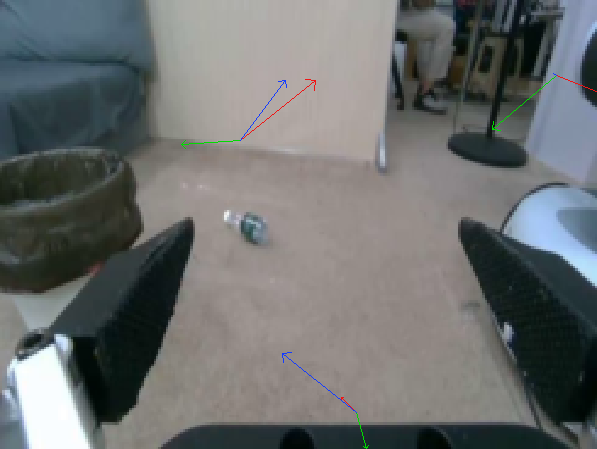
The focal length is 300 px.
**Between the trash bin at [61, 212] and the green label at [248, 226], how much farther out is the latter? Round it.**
42 cm

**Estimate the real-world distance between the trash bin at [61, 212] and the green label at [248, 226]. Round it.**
48 cm

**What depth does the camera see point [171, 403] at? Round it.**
53 cm

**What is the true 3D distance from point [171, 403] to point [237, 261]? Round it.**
36 cm

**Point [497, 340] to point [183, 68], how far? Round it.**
155 cm

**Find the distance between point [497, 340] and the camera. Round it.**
67 cm

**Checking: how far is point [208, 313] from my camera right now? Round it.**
69 cm

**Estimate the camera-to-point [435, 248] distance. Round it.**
95 cm

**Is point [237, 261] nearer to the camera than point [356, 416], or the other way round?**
point [356, 416]

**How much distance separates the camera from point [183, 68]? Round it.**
153 cm

